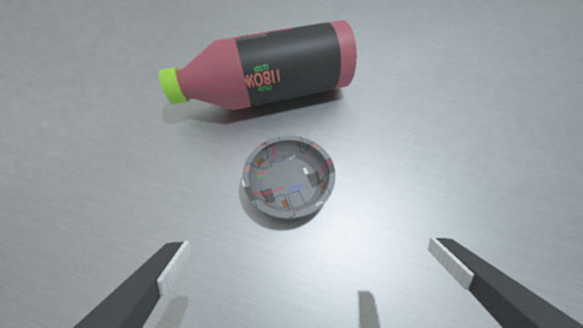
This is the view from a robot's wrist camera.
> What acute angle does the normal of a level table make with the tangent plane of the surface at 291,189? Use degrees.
90
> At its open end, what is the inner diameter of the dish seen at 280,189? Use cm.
6
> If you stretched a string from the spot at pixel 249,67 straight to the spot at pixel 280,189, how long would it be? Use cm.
10
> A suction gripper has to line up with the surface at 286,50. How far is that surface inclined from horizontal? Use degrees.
33
